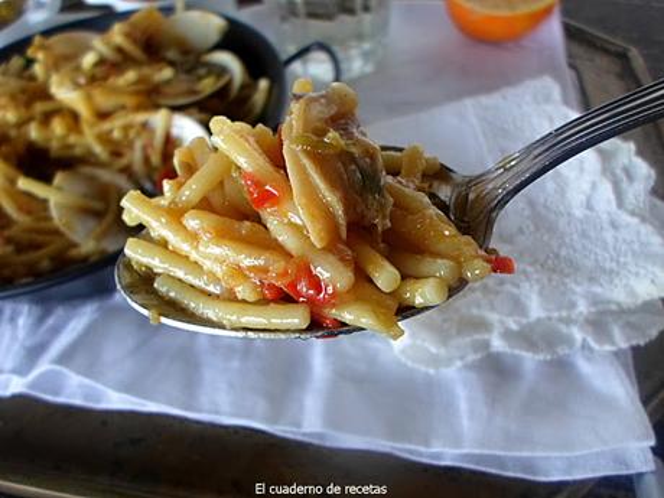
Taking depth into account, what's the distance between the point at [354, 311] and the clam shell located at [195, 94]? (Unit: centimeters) approximately 16.8 cm
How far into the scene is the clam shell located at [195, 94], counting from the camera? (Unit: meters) approximately 0.435 m
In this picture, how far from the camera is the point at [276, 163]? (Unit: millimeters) approximately 310 mm
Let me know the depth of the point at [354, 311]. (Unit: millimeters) approximately 295 mm
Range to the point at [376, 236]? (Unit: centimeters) approximately 30.8 cm
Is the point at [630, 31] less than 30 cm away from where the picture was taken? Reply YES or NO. NO
